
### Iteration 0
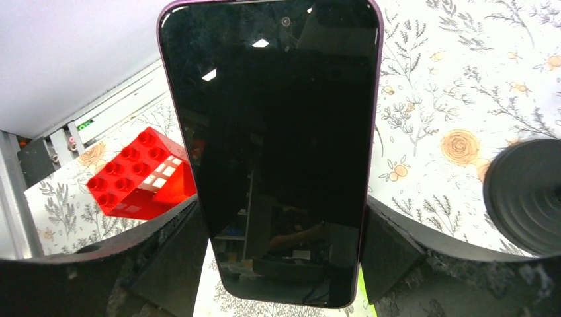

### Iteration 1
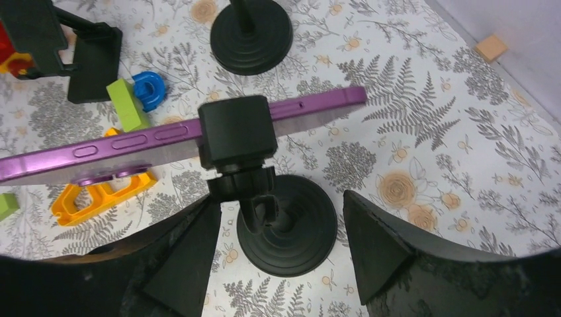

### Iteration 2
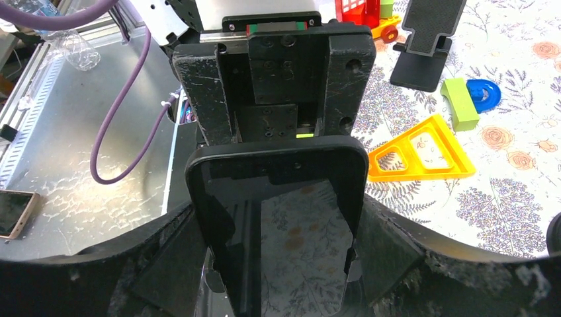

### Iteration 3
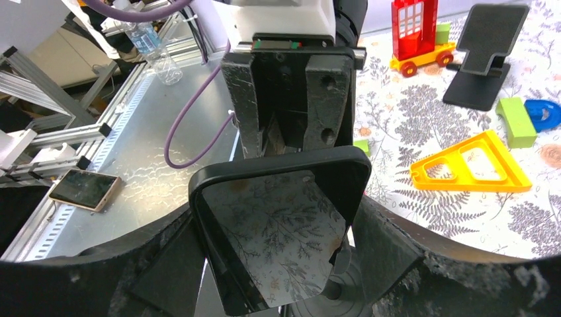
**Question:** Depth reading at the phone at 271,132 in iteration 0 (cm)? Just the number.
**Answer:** 10.0

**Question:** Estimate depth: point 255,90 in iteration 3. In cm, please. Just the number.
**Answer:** 17.0

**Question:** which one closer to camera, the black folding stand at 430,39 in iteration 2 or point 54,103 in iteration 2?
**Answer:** black folding stand at 430,39 in iteration 2

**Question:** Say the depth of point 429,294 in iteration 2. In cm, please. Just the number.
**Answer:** 6.9

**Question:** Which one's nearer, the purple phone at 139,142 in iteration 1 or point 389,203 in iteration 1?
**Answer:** purple phone at 139,142 in iteration 1

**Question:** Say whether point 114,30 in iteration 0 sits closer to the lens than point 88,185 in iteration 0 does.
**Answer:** nope

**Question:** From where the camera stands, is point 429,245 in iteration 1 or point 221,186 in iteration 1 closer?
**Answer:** point 429,245 in iteration 1

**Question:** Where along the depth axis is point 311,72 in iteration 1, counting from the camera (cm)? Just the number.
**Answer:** 36.6

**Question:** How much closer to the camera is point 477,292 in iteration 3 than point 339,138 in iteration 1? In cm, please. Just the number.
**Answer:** 29.1

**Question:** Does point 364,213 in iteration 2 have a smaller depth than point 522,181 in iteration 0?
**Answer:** yep

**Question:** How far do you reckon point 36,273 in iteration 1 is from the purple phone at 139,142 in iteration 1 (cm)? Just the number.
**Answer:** 7.0

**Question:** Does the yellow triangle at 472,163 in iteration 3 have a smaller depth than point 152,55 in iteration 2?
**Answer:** yep

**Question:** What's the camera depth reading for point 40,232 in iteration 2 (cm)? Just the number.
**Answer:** 46.1

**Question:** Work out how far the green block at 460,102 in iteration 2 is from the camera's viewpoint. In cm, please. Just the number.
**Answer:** 38.6

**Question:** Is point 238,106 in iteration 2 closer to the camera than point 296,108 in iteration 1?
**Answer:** nope

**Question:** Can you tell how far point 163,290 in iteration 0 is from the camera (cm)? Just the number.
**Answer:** 8.9

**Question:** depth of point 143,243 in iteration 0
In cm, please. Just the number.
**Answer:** 8.0

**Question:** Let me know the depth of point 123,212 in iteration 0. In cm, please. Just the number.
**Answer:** 21.0

